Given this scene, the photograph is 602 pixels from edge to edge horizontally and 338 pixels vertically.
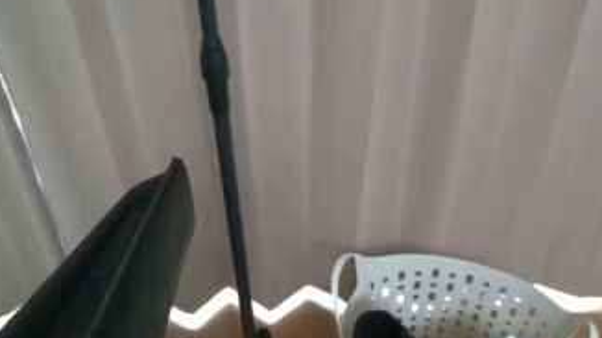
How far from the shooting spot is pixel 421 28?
3.368 ft

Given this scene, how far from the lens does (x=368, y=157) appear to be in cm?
118.2

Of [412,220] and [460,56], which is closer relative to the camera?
[460,56]

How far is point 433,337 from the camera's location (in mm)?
1298

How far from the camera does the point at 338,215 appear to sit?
130.5 cm

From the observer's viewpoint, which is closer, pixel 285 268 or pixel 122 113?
pixel 122 113

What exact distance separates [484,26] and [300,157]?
1.416 feet

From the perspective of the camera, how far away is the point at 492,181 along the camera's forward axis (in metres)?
1.24

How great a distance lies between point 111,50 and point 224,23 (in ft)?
0.62

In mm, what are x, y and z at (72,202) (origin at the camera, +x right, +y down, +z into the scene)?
(-442, 68, 1228)

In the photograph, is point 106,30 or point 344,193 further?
point 344,193

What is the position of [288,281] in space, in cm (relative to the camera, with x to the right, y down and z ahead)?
(-2.5, 27.0, 143.5)

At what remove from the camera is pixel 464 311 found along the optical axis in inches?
48.75

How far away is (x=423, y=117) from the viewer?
3.763ft

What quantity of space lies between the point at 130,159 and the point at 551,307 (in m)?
0.85

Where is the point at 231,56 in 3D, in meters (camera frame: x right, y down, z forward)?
(-0.113, -0.188, 1.050)

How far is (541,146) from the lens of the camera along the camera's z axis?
1.18 metres

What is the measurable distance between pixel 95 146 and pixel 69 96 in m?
0.12

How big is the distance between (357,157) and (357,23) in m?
0.28

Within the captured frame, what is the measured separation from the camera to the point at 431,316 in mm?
1270

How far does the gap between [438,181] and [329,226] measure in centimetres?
26.5
